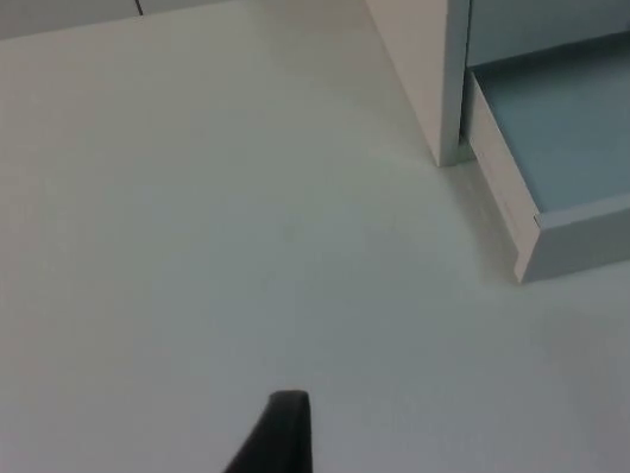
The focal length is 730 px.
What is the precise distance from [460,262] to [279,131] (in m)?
0.203

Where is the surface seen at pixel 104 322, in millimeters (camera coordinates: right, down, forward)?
(-152, 62, 530)

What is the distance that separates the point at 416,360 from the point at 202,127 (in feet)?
0.956

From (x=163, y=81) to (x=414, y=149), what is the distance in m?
0.249

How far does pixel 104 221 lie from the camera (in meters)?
0.589

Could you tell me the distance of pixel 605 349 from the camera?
1.573 feet

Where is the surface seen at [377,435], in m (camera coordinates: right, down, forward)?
(0.039, 0.125, 0.459)

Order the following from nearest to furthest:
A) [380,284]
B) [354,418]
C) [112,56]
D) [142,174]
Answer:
[354,418], [380,284], [142,174], [112,56]

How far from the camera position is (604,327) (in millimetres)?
489

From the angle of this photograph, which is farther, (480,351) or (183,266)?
(183,266)

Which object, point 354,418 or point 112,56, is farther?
point 112,56

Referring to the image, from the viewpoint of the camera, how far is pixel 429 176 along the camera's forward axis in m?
0.585

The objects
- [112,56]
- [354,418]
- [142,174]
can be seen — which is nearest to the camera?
[354,418]

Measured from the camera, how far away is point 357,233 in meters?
0.557

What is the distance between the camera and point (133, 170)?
24.42 inches

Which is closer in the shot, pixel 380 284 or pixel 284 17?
pixel 380 284

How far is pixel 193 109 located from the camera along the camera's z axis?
0.660 metres

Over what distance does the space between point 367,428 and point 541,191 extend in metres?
0.220

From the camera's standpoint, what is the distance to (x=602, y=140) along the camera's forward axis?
0.565 metres

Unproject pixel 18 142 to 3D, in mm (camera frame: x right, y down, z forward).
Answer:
(-262, -84, 655)

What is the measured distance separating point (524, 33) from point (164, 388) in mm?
343

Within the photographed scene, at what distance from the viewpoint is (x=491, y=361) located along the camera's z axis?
1.581 ft

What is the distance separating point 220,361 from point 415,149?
0.241m
